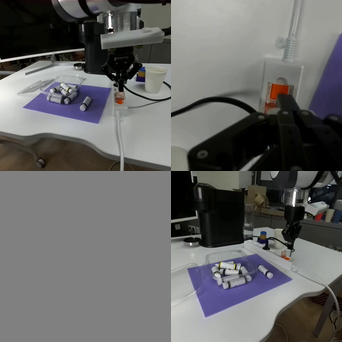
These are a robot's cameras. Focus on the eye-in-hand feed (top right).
**Question:** Nearer to camera: the point at (x=270, y=81), or the point at (x=328, y=106)? Use a full sentence.
**Answer:** Between the point at (x=270, y=81) and the point at (x=328, y=106), the one closer to the camera is the point at (x=270, y=81).

**Question:** How far from the camera would you say the white plastic power strip near (x=275, y=69) is? Use a full sentence.
**Answer:** The white plastic power strip near (x=275, y=69) sits 21.7 centimetres from the camera.

**Question:** Note to self: check how much farther the point at (x=229, y=51) is from the camera than the point at (x=292, y=132). Use a full sentence.
**Answer:** Compared with the point at (x=292, y=132), the point at (x=229, y=51) is farther from the lens by 15.3 centimetres.

